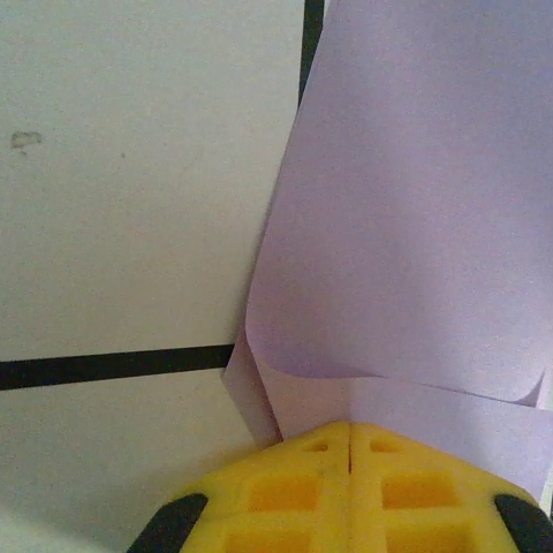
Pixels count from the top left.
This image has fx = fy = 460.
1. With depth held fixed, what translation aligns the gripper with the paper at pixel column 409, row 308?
1.5 cm to the right; 2.2 cm up
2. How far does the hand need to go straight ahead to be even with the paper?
1.9 cm
